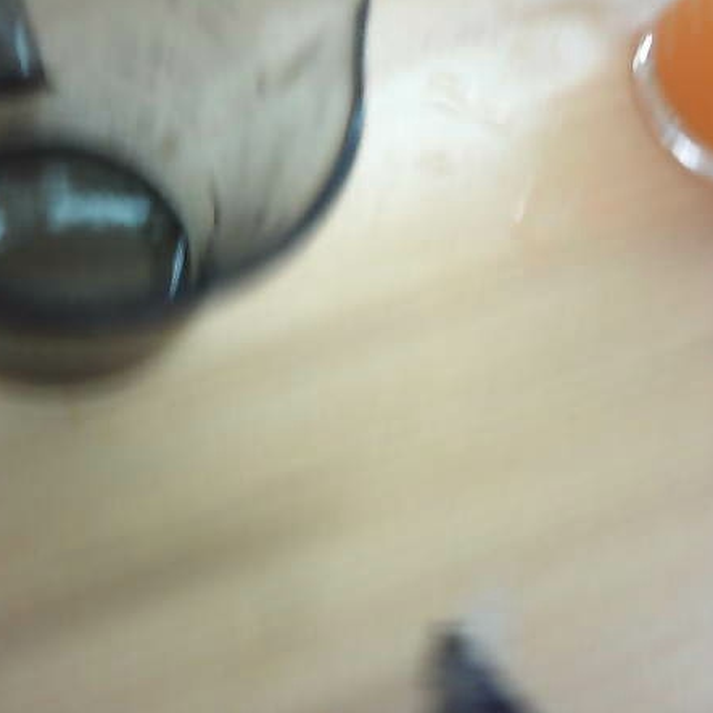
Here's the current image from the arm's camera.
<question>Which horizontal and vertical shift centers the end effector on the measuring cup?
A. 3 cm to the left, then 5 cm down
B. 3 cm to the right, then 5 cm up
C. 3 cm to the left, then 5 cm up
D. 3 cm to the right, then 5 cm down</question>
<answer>C</answer>
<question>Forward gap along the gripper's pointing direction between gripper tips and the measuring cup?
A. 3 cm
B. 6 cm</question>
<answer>B</answer>
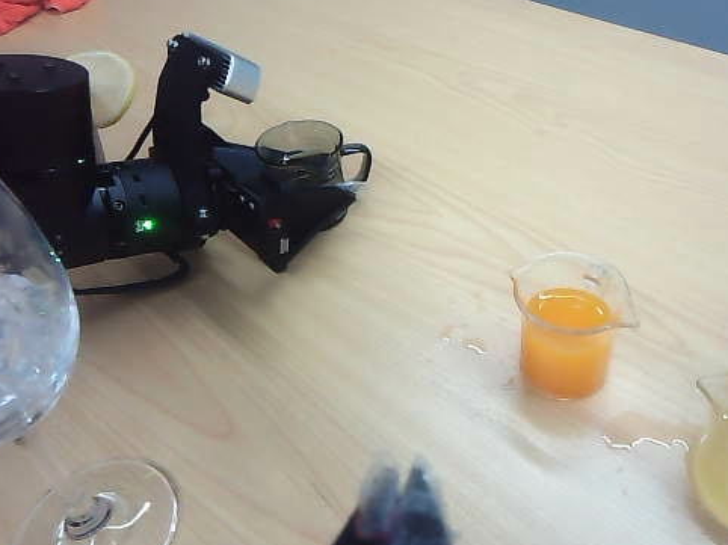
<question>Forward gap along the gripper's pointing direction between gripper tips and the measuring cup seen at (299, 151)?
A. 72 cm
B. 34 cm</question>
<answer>B</answer>
